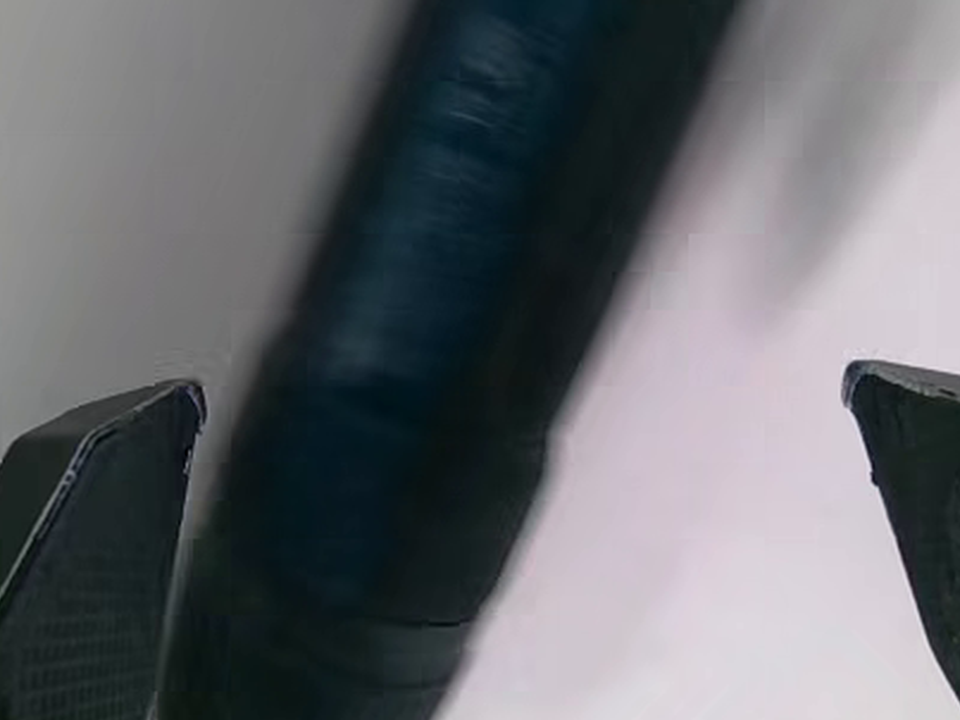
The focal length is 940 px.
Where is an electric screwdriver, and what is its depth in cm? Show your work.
Location: (360, 525)
Opposite edges: (325, 225), (588, 342)
Size in pixels = √((588 − 325)² + (342 − 225)²) = 288 px
Physical size ≈ 3.2 cm
Distance = focal length × physical size ÷ size in pixels = 940 × 3.2 ÷ 288 = 10.4 cm
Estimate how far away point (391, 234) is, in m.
0.098
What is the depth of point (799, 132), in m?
0.113
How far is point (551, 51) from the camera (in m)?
0.093
